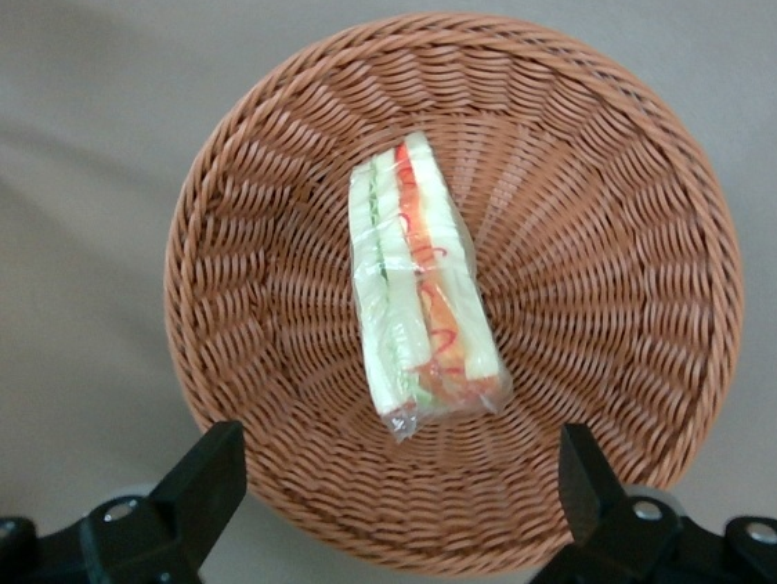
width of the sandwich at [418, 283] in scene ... 2.1 in
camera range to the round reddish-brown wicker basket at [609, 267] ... 11.9 in
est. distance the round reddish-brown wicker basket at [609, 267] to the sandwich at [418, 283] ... 5.2 in
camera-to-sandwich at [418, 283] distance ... 8.7 in
